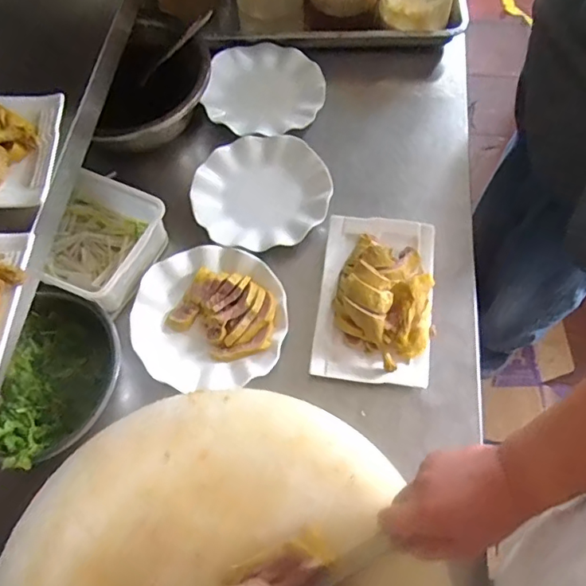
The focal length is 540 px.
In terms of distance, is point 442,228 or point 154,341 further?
point 442,228

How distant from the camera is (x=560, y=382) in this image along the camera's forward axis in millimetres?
1378

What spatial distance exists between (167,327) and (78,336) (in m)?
0.125

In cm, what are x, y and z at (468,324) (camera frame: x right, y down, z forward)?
(23.5, 4.2, 71.8)

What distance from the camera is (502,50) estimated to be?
197.0cm

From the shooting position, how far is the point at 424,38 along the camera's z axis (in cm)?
93.5

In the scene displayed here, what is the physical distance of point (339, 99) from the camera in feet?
3.001

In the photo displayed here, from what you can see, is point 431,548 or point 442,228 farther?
point 442,228

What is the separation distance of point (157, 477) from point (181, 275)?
28.0 centimetres

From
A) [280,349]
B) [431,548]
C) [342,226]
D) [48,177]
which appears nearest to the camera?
[431,548]

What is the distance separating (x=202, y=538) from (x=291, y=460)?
4.75 inches

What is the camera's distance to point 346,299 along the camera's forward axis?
27.41 inches

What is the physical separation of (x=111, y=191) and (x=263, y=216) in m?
0.222

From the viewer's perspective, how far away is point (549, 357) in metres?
1.387

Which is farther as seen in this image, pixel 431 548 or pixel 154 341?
pixel 154 341

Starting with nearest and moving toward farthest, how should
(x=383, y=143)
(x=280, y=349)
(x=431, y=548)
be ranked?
(x=431, y=548) < (x=280, y=349) < (x=383, y=143)

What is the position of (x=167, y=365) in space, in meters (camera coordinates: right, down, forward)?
(-0.165, 0.095, 0.705)

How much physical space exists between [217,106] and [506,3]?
1.772 meters

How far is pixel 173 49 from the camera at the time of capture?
0.864 m

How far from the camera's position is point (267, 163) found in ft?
2.780

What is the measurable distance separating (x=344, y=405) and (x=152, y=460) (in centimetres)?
24.2

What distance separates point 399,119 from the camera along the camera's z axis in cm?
91.3

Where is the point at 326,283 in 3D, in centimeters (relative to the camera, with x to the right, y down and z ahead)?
(4.6, -1.3, 75.2)
